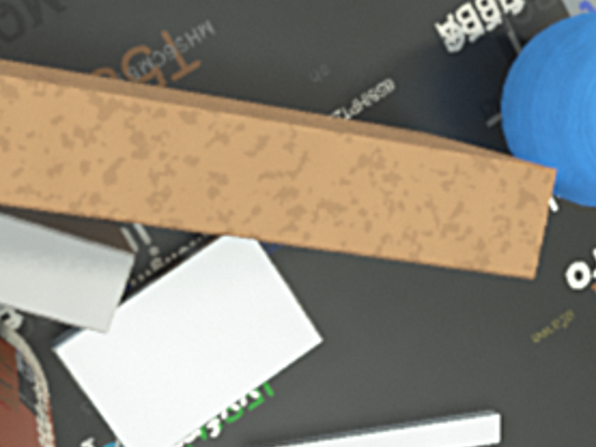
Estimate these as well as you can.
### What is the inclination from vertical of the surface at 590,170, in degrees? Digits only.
41

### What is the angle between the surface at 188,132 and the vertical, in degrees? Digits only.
90

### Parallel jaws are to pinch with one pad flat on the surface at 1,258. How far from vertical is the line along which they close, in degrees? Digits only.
0

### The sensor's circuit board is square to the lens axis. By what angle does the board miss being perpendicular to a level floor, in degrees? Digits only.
69

